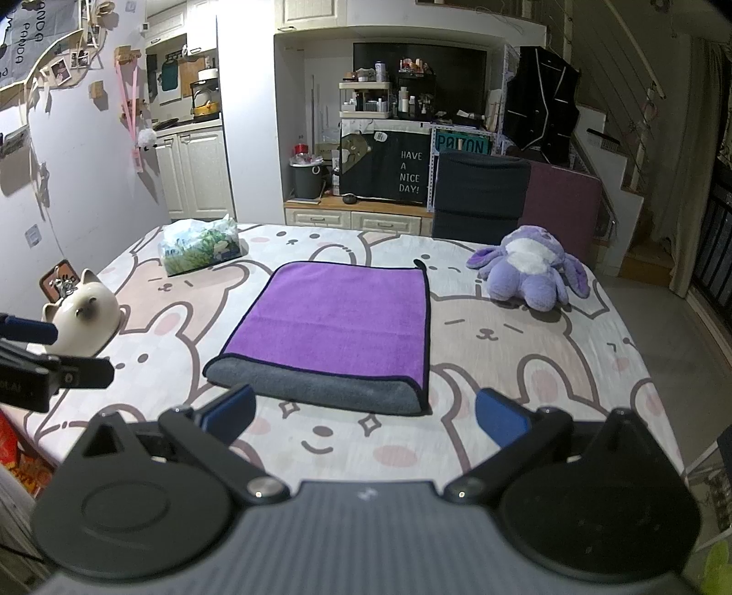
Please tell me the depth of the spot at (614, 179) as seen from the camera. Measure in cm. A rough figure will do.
173 centimetres
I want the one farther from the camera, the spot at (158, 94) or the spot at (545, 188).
The spot at (158, 94)
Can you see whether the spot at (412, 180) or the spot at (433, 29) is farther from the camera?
The spot at (412, 180)
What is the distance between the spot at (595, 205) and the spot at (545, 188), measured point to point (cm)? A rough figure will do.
38 centimetres
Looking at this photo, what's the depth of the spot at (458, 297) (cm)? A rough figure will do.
60 centimetres
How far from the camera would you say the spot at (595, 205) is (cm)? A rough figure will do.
170 centimetres
